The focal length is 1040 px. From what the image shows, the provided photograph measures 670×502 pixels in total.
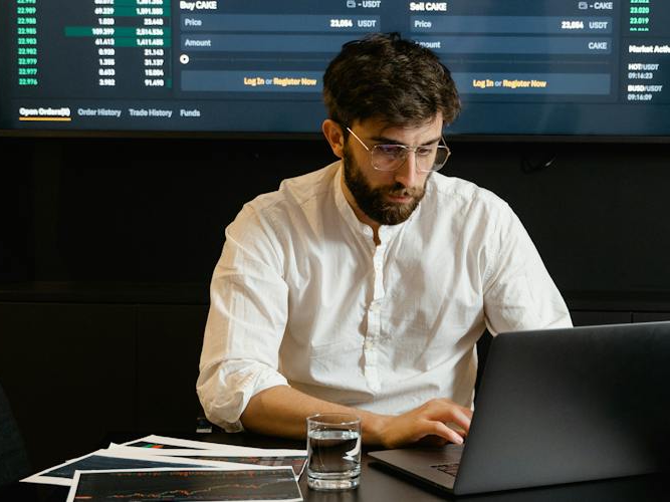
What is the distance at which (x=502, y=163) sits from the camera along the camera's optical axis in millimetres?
3020

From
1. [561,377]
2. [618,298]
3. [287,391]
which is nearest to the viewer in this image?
[561,377]

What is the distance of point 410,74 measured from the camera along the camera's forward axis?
185cm

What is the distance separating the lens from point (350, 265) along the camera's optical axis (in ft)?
6.62

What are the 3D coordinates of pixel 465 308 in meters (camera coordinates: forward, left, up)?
(2.02, -0.25, -0.11)

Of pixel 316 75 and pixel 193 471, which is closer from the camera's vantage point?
pixel 193 471

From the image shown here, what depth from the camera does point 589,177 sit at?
3012 millimetres

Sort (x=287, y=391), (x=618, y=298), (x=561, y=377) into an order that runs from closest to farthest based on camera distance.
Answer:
(x=561, y=377)
(x=287, y=391)
(x=618, y=298)

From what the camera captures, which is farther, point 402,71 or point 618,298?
point 618,298

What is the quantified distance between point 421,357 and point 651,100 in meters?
1.25

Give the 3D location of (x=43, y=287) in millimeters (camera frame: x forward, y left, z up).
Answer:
(2998, 827, -104)

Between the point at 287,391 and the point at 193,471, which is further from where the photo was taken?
the point at 287,391

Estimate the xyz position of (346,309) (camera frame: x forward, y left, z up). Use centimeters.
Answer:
(201, -2, -11)

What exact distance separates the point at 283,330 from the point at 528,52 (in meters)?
1.30

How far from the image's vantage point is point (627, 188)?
9.89 ft

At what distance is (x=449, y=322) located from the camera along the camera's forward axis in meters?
2.02

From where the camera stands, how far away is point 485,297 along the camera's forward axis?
2.04m

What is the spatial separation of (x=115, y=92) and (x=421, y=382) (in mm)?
1409

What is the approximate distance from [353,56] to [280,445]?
2.44 feet

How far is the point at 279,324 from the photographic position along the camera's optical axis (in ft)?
6.34

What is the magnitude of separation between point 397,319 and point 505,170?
1139mm

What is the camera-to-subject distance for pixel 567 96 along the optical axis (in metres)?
2.86

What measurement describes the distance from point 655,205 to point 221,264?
5.12 feet
